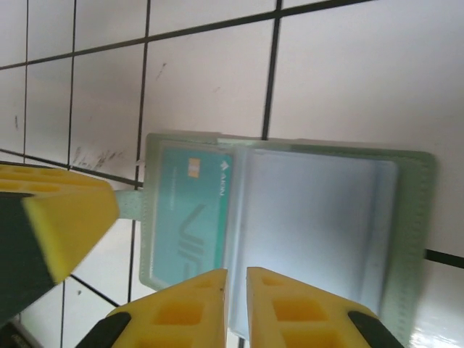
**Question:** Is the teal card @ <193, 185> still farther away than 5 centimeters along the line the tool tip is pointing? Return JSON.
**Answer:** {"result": true}

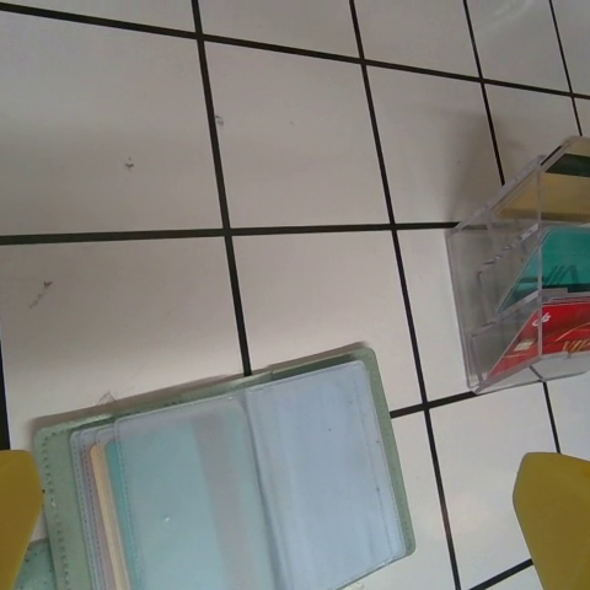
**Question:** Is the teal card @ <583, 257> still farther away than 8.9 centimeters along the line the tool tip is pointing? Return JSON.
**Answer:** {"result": true}

